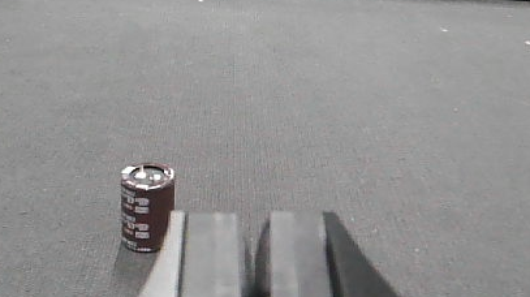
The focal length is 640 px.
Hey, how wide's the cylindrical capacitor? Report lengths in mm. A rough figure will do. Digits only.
31
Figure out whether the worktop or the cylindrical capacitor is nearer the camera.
cylindrical capacitor
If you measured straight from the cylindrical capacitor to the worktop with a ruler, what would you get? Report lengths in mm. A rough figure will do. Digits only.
294
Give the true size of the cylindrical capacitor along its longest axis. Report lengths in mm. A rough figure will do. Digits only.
52
